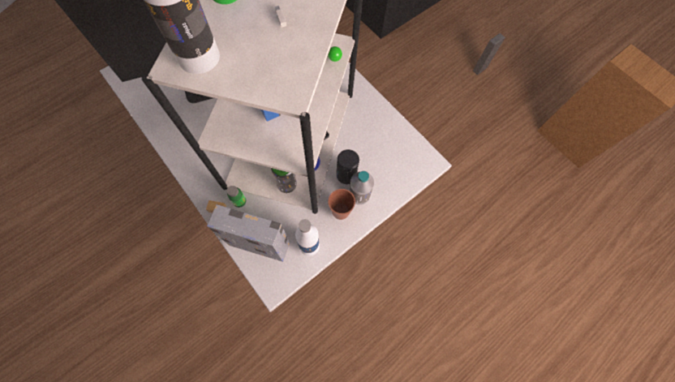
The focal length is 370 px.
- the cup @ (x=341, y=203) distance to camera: 115 cm
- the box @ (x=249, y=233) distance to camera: 89 cm
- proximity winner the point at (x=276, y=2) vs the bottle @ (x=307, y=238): The point at (x=276, y=2)
